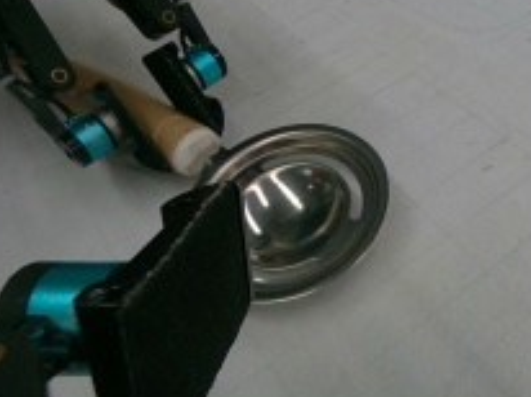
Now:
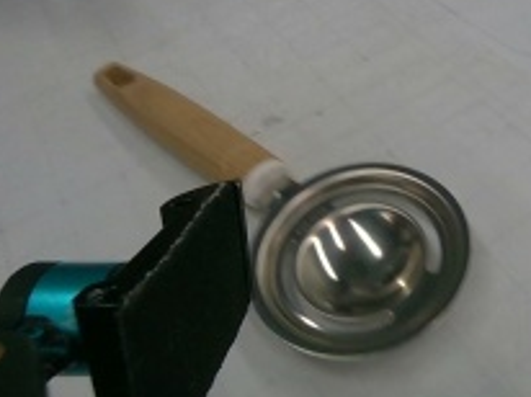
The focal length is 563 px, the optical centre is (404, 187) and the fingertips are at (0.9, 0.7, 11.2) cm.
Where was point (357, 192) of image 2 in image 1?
[283, 153]
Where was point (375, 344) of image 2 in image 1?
[299, 287]
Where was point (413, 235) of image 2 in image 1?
[335, 187]
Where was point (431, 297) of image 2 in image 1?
[353, 241]
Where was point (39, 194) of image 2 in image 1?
out of view
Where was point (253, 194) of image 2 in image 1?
[184, 162]
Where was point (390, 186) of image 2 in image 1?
[315, 145]
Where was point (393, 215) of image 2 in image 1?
[316, 170]
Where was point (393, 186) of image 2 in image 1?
[318, 145]
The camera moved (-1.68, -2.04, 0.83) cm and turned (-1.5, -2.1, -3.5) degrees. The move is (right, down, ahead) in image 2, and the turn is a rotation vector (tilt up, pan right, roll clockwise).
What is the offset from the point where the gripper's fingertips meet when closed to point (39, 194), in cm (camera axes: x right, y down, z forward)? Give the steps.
Match in image 1: out of view, so can't triangulate
Depth by eye ≈ 22.6 cm
Right of the camera = (x - centre x) × depth / focal length = (39 - 404) × 22.6 / 563 = -14.7 cm
Down from the camera = (y - centre y) × depth / focal length = (194 - 187) × 22.6 / 563 = 0.3 cm
From the fingertips = (right, down, depth) - fingertips = (-14.7, 0.3, 22.6) - (0.9, 0.7, 11.2) = (-15.6, -0.4, 11.4) cm
If I closed now, would that point be between the fingertips? no
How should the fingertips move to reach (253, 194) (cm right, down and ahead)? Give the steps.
Match in image 1: (184, 162)
Lens distortion: small
With the camera's turn undone = (184, 162) rotated by (1.5, 2.1, 3.5) degrees = (209, 135)
Disparity in y = 135 - 194 = -59 px
Pixels from centre = 135 - 187 = -52 px
Depth = (focal length × move down - pixels from centre × move ahead) / disparity = (563 × (-2.04) - (-52) × 0.83) / (-59) = (-1148.52 - (-43.16)) / (-59) = -1105.36 / (-59) = 18.7 cm
Right of the camera = (x - centre x) × depth / focal length = (253 - 404) × 18.7 / 563 = -5.0 cm
Down from the camera = (y - centre y) × depth / focal length = (194 - 187) × 18.7 / 563 = 0.2 cm
From the fingertips = (right, down, depth) - fingertips = (-5.0, 0.2, 18.7) - (0.9, 0.7, 11.2) = (-5.9, -0.5, 7.5) cm
If I closed now, would that point be between the fingertips? no
